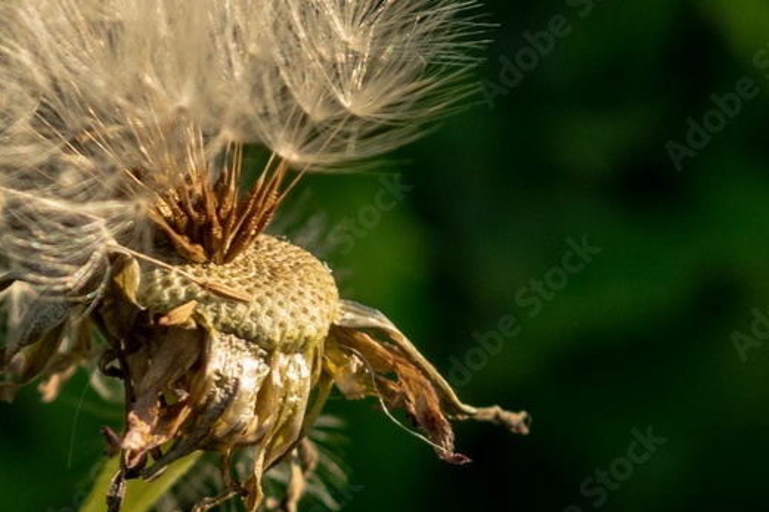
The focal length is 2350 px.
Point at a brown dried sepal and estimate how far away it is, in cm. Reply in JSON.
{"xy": [406, 384], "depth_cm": 13.8}
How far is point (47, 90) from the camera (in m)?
0.139
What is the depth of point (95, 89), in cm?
13.9
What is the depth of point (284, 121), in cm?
14.7
